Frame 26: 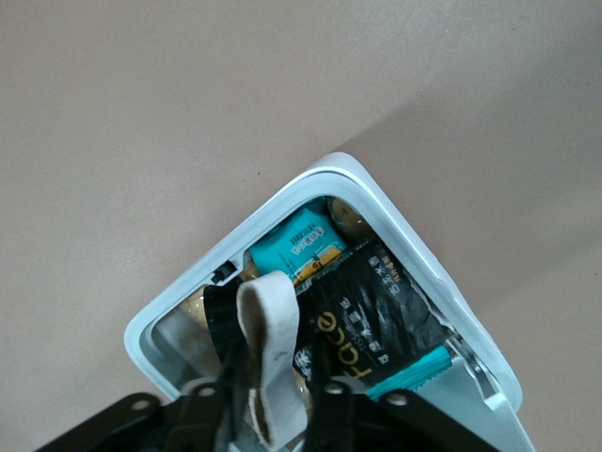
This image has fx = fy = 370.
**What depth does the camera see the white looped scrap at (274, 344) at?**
Around 148 mm

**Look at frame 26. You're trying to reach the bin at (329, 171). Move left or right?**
Right

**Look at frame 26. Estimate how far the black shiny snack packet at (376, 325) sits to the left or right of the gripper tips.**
44 mm to the right

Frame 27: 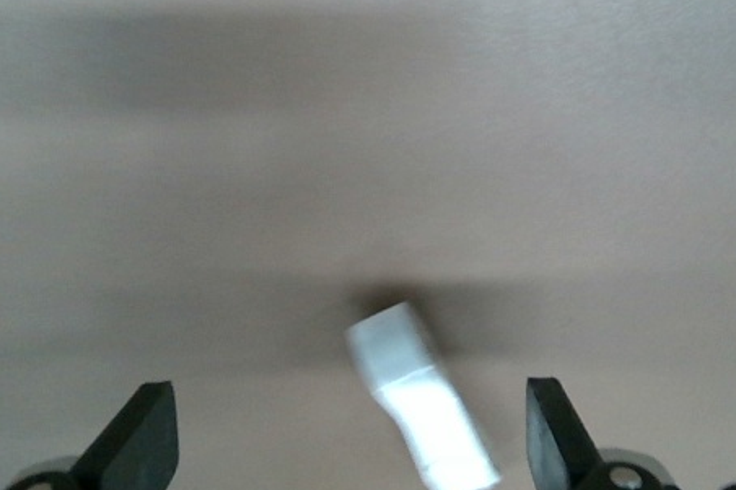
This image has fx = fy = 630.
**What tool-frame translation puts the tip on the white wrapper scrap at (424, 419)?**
21 mm to the right, 22 mm down, 28 mm forward

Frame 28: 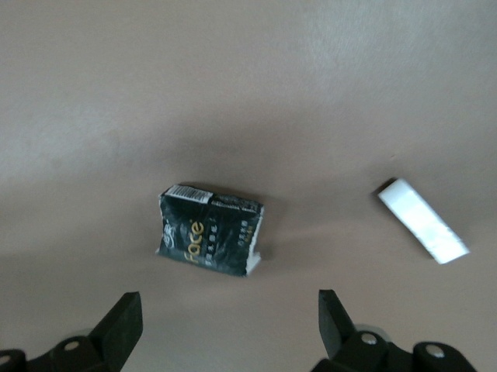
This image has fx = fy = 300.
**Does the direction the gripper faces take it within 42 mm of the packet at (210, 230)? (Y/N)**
Y

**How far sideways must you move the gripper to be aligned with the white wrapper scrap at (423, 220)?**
126 mm to the right

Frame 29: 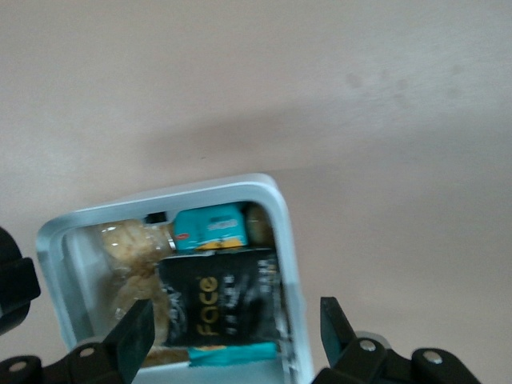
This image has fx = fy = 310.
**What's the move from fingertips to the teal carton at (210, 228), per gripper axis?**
21 mm to the left, 31 mm up, 49 mm forward

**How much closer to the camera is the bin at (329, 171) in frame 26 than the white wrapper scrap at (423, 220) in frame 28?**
53 mm

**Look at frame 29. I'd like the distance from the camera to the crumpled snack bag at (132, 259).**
Around 222 mm

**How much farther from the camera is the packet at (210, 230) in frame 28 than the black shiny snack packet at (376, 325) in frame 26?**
44 mm

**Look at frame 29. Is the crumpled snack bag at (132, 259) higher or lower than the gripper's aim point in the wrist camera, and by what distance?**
5 mm up

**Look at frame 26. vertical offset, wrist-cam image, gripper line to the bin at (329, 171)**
83 mm up

